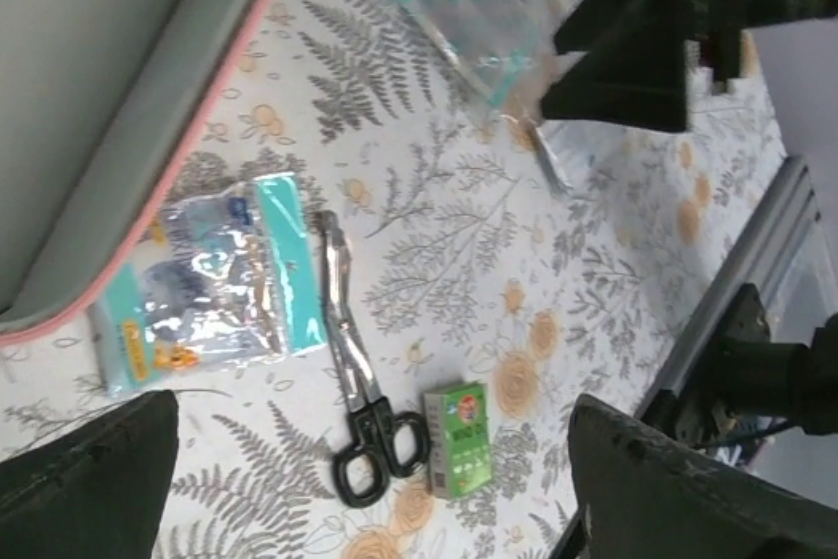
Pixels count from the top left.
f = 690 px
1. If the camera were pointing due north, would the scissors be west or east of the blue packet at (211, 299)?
East
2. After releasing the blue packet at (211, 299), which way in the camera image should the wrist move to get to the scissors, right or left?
Right
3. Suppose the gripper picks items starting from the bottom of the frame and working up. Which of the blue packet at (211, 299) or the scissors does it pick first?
The scissors
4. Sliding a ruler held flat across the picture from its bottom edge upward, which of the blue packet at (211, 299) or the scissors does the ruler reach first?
The scissors
